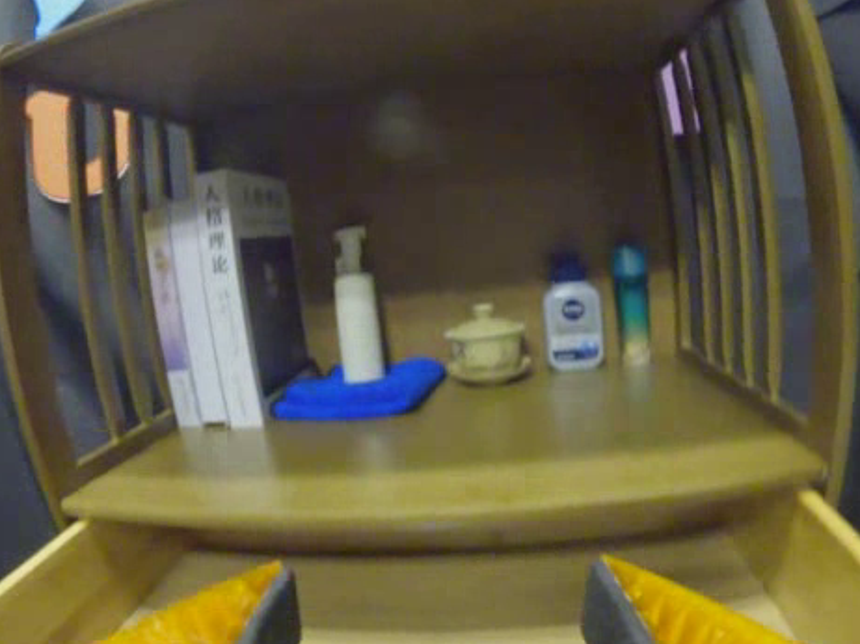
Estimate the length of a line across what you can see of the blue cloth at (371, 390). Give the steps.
Actual size ≈ 15.8 cm
Edge pixels: (277, 402), (437, 382)
Size in pixels = √((437 - 277)² + (402 - 382)²) = 161 px
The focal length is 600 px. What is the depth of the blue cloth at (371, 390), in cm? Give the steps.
Depth = focal length · actual size / size in pixels = 600 · 15.8 / 161 = 58.9 cm
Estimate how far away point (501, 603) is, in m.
0.398
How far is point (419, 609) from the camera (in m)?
0.401
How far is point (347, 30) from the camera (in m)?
0.391
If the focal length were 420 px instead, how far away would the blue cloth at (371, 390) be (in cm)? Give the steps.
Depth = focal length · actual size / size in pixels = 420 · 15.8 / 161 = 41.2 cm
